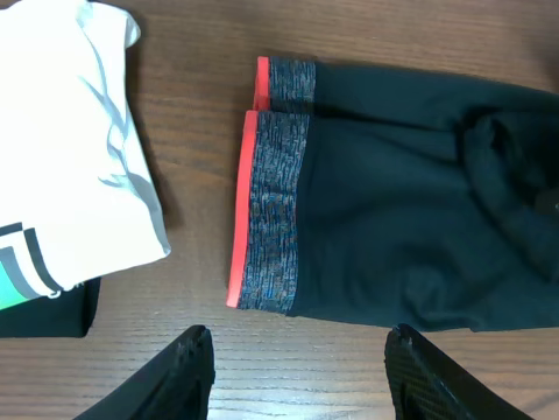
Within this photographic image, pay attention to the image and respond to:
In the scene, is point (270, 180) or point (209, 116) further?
point (209, 116)

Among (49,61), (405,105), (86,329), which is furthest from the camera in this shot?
(405,105)

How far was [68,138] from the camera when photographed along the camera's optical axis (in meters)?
0.24

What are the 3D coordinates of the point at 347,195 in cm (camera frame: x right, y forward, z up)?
(5.4, 29.4, 1.1)

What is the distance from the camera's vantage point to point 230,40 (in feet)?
1.05

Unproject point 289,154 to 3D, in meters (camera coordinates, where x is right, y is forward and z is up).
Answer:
(0.008, 0.273, 0.040)

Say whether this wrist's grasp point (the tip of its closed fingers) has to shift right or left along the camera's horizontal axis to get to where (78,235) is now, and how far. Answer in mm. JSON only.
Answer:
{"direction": "left", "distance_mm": 121}

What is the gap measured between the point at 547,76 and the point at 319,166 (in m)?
0.26

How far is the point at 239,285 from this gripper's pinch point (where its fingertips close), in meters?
0.17

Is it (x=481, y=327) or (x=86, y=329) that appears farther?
(x=481, y=327)

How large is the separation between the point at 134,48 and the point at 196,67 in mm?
50

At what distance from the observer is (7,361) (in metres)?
0.28

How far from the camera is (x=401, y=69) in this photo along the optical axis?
334 millimetres

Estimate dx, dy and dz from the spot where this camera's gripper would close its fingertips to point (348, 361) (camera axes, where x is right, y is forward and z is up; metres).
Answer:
(0.052, 0.207, -0.088)

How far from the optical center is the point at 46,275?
0.23 metres

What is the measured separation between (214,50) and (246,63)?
0.03m

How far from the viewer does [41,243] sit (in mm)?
221

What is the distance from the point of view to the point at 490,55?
346mm

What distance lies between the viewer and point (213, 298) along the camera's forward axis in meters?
0.30

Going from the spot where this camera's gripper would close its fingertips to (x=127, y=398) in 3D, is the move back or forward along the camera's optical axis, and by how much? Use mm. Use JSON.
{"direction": "back", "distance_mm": 34}

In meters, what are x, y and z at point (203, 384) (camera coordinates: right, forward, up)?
(-0.018, 0.089, -0.041)

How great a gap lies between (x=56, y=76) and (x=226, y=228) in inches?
5.88

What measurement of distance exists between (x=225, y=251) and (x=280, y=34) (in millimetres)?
190

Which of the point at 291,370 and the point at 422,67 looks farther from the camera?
the point at 422,67

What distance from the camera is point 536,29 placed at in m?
0.35

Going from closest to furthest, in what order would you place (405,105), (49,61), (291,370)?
(49,61) → (291,370) → (405,105)

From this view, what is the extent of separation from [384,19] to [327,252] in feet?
0.73
